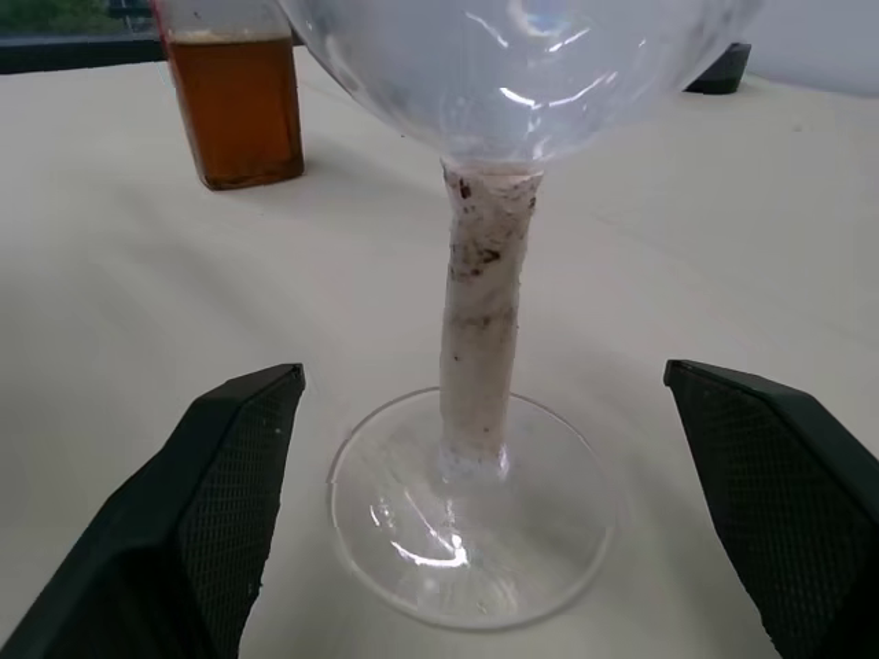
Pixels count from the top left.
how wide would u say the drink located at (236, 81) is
~2 inches
